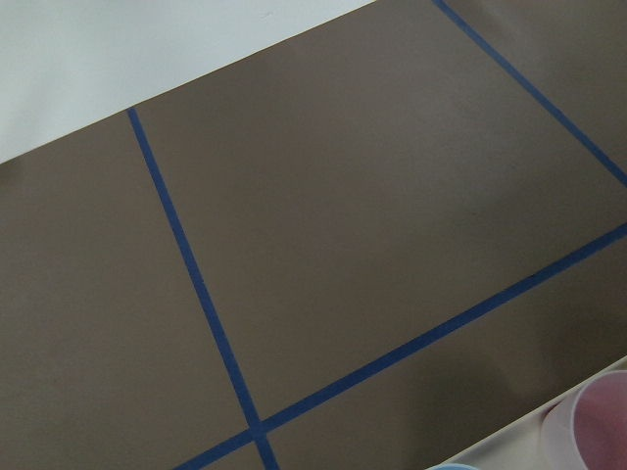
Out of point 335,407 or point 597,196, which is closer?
point 335,407

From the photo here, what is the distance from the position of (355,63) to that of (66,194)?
353mm

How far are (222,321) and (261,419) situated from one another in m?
0.09

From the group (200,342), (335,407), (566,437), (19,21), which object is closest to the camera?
(566,437)

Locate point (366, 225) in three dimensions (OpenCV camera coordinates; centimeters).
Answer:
(5.0, -1.1, 43.2)

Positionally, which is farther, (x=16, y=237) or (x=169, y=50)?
(x=169, y=50)

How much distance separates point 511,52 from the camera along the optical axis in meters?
0.52

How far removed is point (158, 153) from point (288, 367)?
0.28 metres

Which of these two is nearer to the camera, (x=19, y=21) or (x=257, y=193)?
(x=257, y=193)

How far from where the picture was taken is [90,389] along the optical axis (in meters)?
0.39

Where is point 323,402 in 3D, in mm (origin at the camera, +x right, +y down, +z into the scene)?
(8, 132, 363)

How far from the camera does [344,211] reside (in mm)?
442

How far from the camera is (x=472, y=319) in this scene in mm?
382

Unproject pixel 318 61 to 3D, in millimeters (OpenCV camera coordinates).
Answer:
(6, -209, 540)

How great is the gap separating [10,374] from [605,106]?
62.8cm

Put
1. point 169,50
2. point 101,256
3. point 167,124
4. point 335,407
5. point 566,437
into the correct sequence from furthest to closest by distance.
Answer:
1. point 169,50
2. point 167,124
3. point 101,256
4. point 335,407
5. point 566,437

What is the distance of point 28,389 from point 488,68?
55.7 cm

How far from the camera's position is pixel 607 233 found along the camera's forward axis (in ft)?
1.33

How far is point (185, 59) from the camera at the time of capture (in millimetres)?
716

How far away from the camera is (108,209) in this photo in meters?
0.47

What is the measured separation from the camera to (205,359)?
0.39m

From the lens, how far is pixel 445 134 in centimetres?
47.1

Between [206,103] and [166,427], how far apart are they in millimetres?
348
